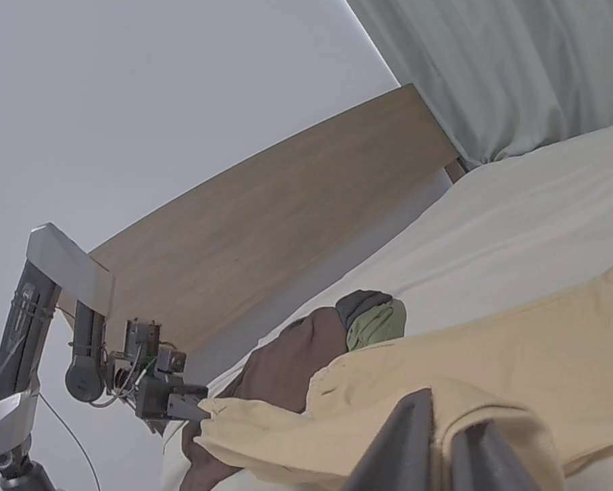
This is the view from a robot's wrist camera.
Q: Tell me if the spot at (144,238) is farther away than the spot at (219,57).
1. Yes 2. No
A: 2
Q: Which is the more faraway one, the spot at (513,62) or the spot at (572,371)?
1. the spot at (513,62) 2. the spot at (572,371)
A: 1
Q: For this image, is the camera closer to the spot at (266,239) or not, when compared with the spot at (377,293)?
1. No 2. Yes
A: 1
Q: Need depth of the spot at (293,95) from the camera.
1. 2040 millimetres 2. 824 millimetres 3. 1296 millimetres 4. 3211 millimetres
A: 3
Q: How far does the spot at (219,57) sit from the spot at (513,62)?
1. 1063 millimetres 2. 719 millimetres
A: 1
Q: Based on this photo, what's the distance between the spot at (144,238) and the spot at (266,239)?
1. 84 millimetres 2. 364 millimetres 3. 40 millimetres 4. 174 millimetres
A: 2
